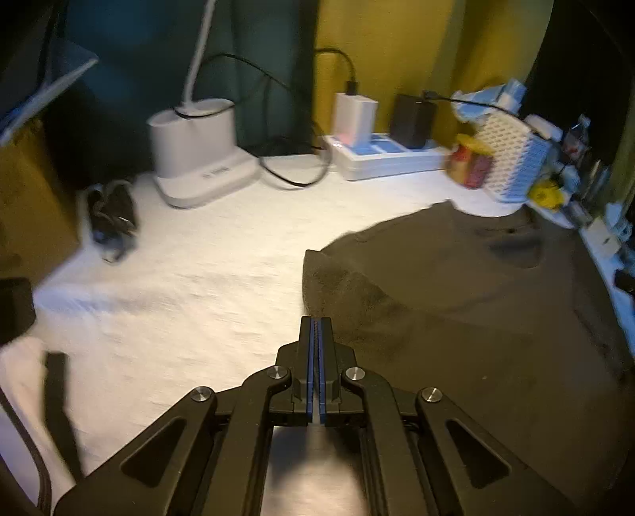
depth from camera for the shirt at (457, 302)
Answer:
14.9 cm
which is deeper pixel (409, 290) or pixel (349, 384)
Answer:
pixel (409, 290)
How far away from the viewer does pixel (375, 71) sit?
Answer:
20.7 cm
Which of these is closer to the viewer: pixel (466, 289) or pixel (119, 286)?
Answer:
pixel (119, 286)
